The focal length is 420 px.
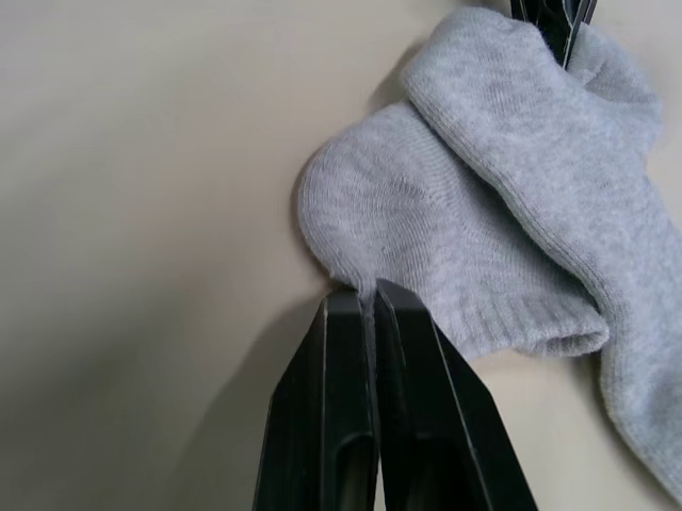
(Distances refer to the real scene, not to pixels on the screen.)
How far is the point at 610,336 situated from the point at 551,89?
7.7 cm

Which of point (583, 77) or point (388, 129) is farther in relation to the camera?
point (583, 77)

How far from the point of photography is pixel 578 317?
11.1cm

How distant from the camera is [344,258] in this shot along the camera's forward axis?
0.323ft

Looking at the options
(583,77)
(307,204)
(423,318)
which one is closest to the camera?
(423,318)

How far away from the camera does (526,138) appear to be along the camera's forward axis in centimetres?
12.4

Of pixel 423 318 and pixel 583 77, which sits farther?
pixel 583 77

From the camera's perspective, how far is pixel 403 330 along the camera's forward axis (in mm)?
72

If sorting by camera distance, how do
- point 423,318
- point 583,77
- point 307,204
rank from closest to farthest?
point 423,318 → point 307,204 → point 583,77

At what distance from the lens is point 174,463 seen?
8.3 centimetres

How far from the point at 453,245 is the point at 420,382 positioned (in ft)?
0.185

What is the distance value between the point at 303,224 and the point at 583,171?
8.9cm

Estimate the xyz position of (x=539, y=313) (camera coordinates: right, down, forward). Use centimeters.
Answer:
(5.3, 1.6, 11.2)

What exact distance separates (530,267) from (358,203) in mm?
54

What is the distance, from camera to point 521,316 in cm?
11.1

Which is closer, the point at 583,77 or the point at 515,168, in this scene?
the point at 515,168

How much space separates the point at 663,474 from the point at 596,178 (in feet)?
0.301

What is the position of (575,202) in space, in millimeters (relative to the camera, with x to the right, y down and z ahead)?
(68, -15, 121)

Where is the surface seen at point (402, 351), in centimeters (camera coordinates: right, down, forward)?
(1.0, 1.6, 6.8)

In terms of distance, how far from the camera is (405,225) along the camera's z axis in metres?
0.107

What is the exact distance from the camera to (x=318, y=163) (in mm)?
107

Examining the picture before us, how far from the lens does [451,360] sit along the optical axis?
0.223 ft

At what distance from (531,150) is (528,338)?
0.179ft
